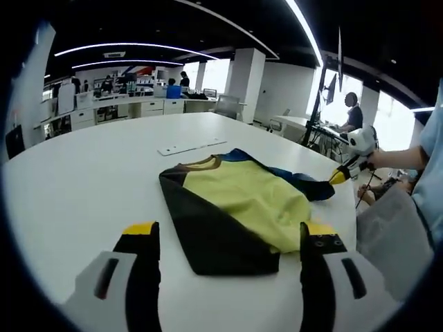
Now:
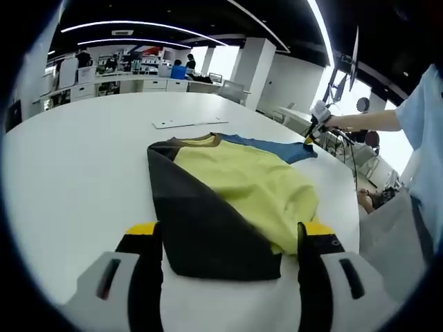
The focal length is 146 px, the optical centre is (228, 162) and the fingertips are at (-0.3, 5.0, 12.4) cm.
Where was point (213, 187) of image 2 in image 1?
[217, 204]
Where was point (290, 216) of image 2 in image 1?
[285, 223]
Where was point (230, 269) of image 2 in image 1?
[236, 266]
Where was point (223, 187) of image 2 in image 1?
[226, 203]
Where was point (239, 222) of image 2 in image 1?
[241, 230]
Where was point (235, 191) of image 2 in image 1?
[236, 206]
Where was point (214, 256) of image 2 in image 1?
[223, 257]
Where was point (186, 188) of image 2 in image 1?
[195, 207]
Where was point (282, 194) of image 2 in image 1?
[277, 205]
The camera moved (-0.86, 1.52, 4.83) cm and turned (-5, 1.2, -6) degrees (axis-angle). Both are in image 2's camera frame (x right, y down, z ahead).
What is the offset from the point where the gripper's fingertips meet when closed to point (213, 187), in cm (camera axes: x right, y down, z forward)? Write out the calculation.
In image 1: (217, 204)
Lens distortion: small
Corrected for the turn = (217, 204) rotated by (5, -1.2, 6) degrees = (211, 189)
Parallax in x = 211 − 213 = -2 px, too small to triangulate
Depth by eye ≈ 22.4 cm
Right of the camera = (x − centre x) × depth ÷ focal length = (213 − 228) × 22.4 ÷ 146 = -2.3 cm
Down from the camera = (y − centre y) × depth ÷ focal length = (187 − 162) × 22.4 ÷ 146 = 3.8 cm
From the fingertips = (right, down, depth) − fingertips = (-2.3, 3.8, 22.4) − (-0.3, 5.0, 12.4) = (-2.0, -1.2, 10.0) cm
Between the fingers? no
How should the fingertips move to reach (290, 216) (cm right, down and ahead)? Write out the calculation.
In image 1: (285, 223)
Lens distortion: large, but it mostly cancels out here
Corrected for the turn = (285, 223) rotated by (5, -1.2, 6) degrees = (274, 213)
Parallax in x = 274 − 290 = -16 px
Pixels from centre = 274 − 228 = 46 px
Depth = (focal length × move right − pixels from centre × move ahead) ÷ parallax = (146 × (-0.86) − 46 × 4.83) ÷ (-16) = (-125.56 − 222.18) ÷ (-16) = -347.74 ÷ (-16) = 21.7 cm
Right of the camera ≈ 10.4 cm
Down from the camera ≈ 9.0 cm
From the fingertips = (right, down, depth) − fingertips = (10.4, 9.0, 21.7) − (-0.3, 5.0, 12.4) = (10.7, 4.0, 9.3) cm
Between the fingers? no
